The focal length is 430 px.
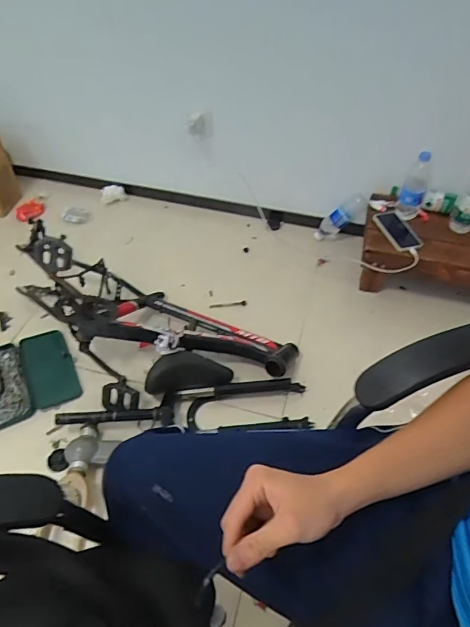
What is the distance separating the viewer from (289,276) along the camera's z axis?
1.454 m

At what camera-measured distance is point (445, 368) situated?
428mm

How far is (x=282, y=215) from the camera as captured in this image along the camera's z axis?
5.245 ft

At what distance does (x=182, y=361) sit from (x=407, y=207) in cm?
84.5

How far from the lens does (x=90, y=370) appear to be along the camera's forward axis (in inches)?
47.29

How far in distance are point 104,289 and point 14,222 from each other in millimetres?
475

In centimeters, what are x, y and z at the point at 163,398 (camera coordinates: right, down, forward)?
(-18.7, 22.1, 112.5)

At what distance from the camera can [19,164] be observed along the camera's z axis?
163.4 centimetres

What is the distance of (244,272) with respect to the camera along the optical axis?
143.6 cm

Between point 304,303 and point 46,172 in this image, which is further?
point 46,172

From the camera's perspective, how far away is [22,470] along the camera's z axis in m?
1.000

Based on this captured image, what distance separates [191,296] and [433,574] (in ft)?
3.463

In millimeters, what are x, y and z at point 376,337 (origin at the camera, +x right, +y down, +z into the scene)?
(419, 70, 1281)

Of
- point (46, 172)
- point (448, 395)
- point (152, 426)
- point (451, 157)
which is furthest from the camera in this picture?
point (46, 172)

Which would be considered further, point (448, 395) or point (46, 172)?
point (46, 172)

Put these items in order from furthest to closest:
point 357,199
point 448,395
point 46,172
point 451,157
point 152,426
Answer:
1. point 46,172
2. point 357,199
3. point 451,157
4. point 152,426
5. point 448,395

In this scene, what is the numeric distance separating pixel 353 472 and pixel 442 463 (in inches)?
3.41

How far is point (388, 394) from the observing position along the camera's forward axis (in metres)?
0.437

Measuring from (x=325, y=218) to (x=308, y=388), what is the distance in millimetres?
696

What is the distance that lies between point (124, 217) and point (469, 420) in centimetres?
149.1

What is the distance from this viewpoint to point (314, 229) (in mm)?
1562

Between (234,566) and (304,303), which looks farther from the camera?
(304,303)

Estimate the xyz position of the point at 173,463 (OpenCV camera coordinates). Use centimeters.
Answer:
(-6.8, 16.8, 48.3)
